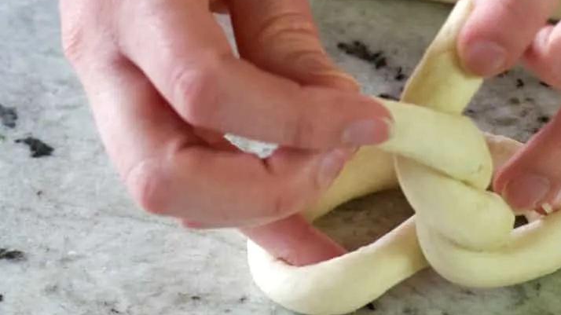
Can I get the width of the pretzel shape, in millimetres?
91
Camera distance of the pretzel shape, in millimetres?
466
